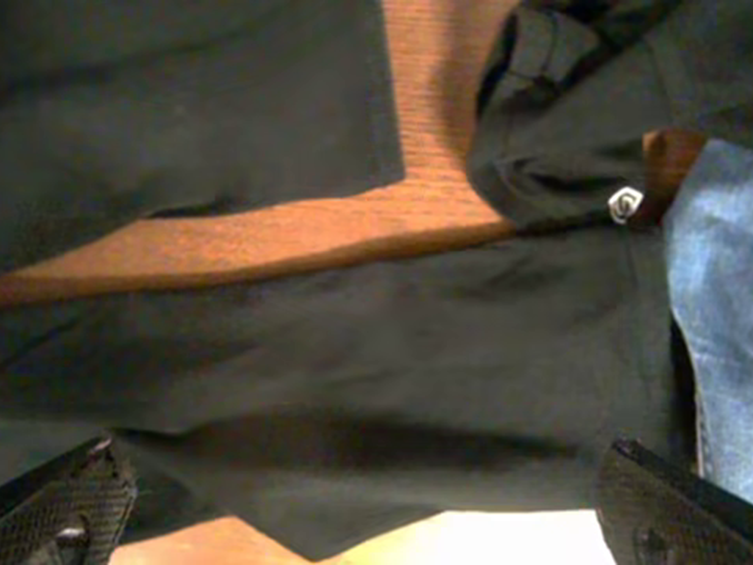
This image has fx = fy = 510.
Relative to the end effector, the dark garment at (571,109) falls on the right.
The gripper is lined up with the small white logo at (623,204) once it moves 4.8 inches right and 0.2 inches up.
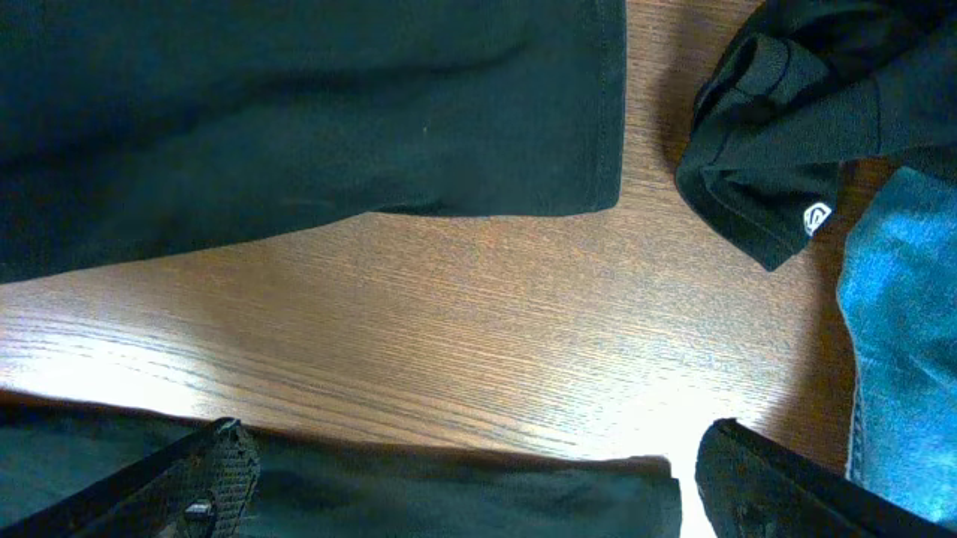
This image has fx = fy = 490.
Relative to the end effector, the cuffs at (591,150) falls on the right.
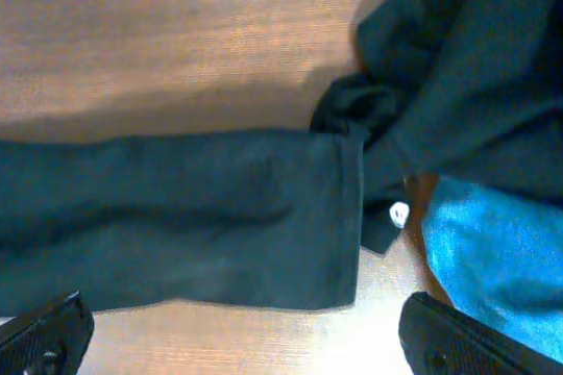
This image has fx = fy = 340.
Relative to the end effector, the jeans at (497,259) falls on the right.
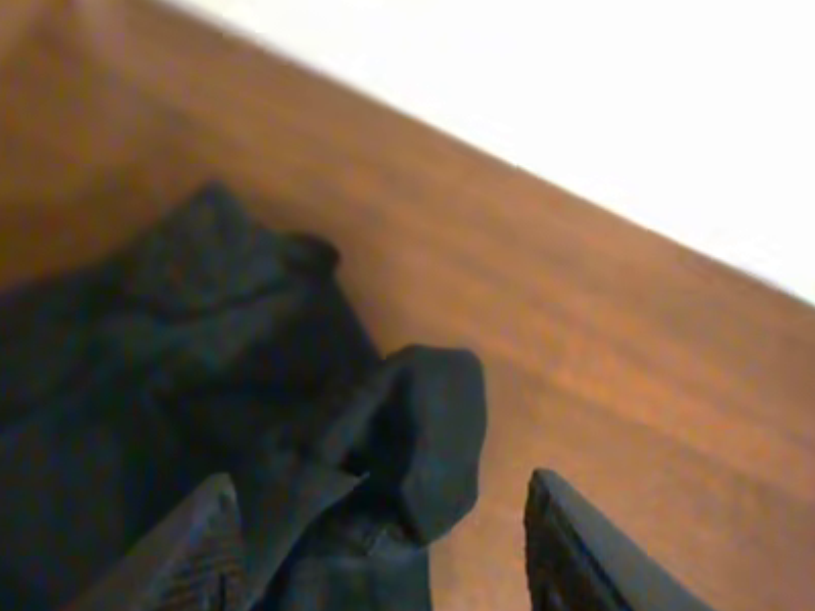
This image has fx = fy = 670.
Relative to the end effector, the black garment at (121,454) falls on the left.
